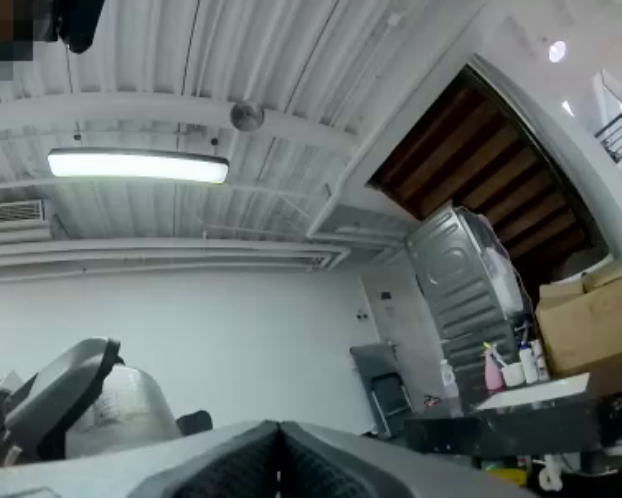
The estimated depth of the spot at (x=330, y=381) from the camera is 2.54 m.
Measured from the camera, the spot at (x=434, y=150) is 2.22 m away.
The camera's distance to the spot at (x=444, y=451) comes out to 0.73 m.
In the real scene, the spot at (x=116, y=279) and the spot at (x=444, y=451) are separated by 3.01 m, point to point.
In camera coordinates, the spot at (x=174, y=91) has a depth of 1.44 m.
From where the picture was taken, the spot at (x=334, y=132) is about 2.05 m away.
The camera's distance to the spot at (x=116, y=279) comes out to 2.14 m.
The depth of the spot at (x=307, y=345) is 2.69 m.
